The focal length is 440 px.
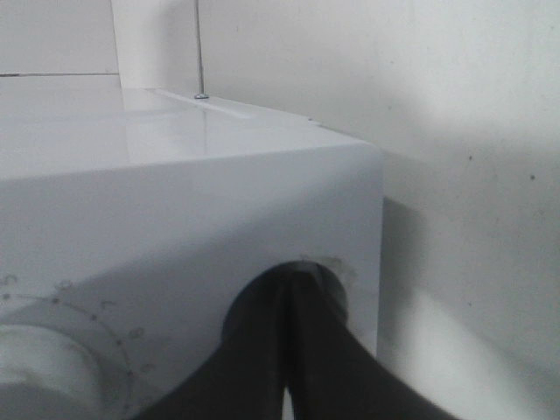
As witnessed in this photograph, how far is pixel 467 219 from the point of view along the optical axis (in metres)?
0.112

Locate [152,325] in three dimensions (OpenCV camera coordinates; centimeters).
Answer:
(-2.8, 2.9, 9.5)

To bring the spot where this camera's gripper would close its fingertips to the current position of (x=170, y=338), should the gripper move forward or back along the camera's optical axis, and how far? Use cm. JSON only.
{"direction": "back", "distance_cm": 2.3}

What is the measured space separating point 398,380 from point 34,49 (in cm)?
85.1

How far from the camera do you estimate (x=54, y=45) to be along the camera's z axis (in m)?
0.759

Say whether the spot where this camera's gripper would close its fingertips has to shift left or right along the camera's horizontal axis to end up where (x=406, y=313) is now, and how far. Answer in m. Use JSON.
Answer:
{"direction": "right", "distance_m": 0.040}

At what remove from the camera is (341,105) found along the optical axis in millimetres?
160

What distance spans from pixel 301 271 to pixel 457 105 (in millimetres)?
57

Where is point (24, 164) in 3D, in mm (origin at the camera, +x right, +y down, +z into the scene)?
(-51, -6, 87)

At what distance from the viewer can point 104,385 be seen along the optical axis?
0.093 metres

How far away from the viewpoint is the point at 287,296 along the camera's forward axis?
0.104m

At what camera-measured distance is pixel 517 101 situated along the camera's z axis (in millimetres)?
96

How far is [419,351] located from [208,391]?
3.56 inches

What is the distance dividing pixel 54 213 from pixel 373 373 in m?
0.064

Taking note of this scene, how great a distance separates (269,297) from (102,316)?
0.035 meters

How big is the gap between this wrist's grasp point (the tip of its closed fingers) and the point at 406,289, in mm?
43

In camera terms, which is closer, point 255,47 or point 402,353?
point 402,353

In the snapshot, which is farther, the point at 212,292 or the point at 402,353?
the point at 402,353

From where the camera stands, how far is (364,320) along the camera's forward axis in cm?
12.0

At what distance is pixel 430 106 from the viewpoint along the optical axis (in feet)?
0.392

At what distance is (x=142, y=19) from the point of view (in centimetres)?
54.8

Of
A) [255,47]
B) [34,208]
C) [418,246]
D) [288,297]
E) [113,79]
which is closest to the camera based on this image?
[34,208]

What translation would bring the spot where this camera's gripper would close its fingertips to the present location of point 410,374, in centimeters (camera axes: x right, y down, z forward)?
(4.2, 2.7, 2.1)

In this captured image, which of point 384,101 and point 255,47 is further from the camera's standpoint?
point 255,47

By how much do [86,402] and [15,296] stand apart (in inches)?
0.94

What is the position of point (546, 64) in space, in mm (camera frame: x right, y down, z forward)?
(54, -26, 89)

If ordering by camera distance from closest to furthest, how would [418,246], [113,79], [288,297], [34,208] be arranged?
[34,208]
[288,297]
[418,246]
[113,79]
